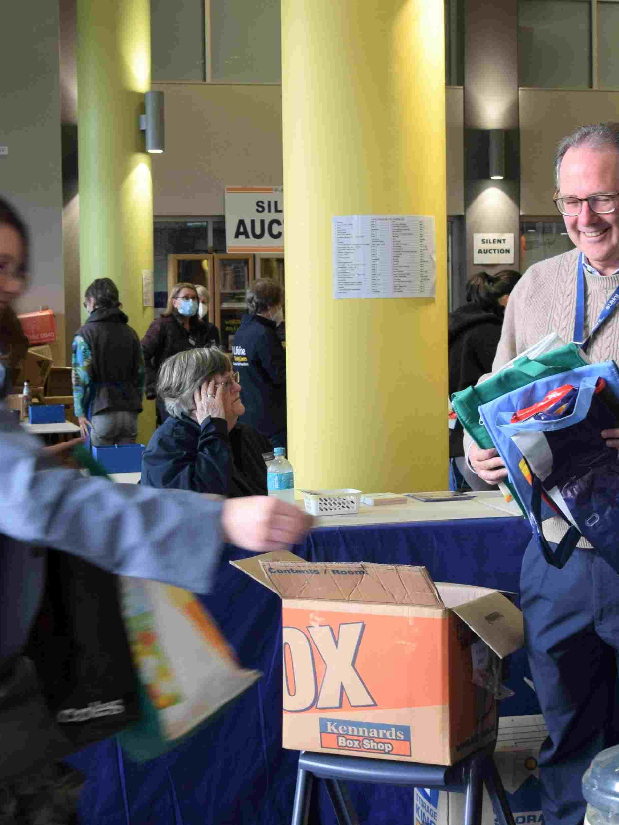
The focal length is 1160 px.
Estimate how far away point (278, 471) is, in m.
3.703
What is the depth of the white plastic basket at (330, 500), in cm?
342.4
